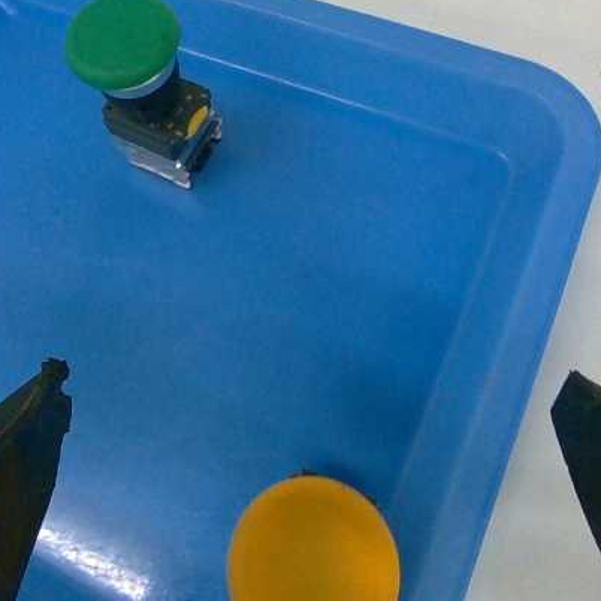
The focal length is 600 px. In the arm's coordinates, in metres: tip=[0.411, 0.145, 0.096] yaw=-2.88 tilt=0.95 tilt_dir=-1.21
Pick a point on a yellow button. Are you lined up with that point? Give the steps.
Yellow button: at (310, 541)
Spot straight below the gripper: (333, 463)
Gap right in the image ~ -0.003 m
Gap up in the image ~ -0.024 m
Image right, in the arm's axes = (cos(yaw), sin(yaw)) = (cos(-2.88), sin(-2.88)) = (-0.966, -0.259)
Image up, in the arm's axes = (-sin(yaw), cos(yaw)) = (0.259, -0.966)
Move = gap right * image right + gap up * image up = -0.003 * (-0.966, -0.259) + (-0.024) * (0.259, -0.966) = (-0.003, 0.024) m
Target = tip + move = (0.411, 0.145) + (-0.003, 0.024) = (0.408, 0.169) m
Length of the move = sqrt((-0.003)**2 + 0.024**2) = 0.024 m
Lined up (within 0.02 m)? 0.024 >= 0.02, so no
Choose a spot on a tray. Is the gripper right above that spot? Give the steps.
Tray: at (332, 308)
Spot straight below the gripper: (333, 463)
Gap right in the image ~ 0.002 m
Gap up in the image ~ 0.056 m
Image right, in the arm's axes = (cos(yaw), sin(yaw)) = (cos(-2.88), sin(-2.88)) = (-0.966, -0.259)
Image up, in the arm's axes = (-sin(yaw), cos(yaw)) = (0.259, -0.966)
Move = gap right * image right + gap up * image up = 0.002 * (-0.966, -0.259) + 0.056 * (0.259, -0.966) = (0.013, -0.055) m
Target = tip + move = (0.411, 0.145) + (0.013, -0.055) = (0.424, 0.090) m
Length of the move = sqrt(0.013**2 + (-0.055)**2) = 0.057 m
Lined up (within 0.02 m)? 0.057 >= 0.02, so no
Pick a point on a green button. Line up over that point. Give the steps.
Green button: at (123, 36)
Spot straight below the gripper: (333, 463)
Gap right in the image ~ -0.060 m
Gap up in the image ~ 0.123 m
Image right, in the arm's axes = (cos(yaw), sin(yaw)) = (cos(-2.88), sin(-2.88)) = (-0.966, -0.259)
Image up, in the arm's axes = (-sin(yaw), cos(yaw)) = (0.259, -0.966)
Move = gap right * image right + gap up * image up = -0.060 * (-0.966, -0.259) + 0.123 * (0.259, -0.966) = (0.090, -0.103) m
Target = tip + move = (0.411, 0.145) + (0.090, -0.103) = (0.501, 0.042) m
Length of the move = sqrt(0.090**2 + (-0.103)**2) = 0.137 m
Lined up to begin with (within 0.02 m)? 0.137 >= 0.02, so no
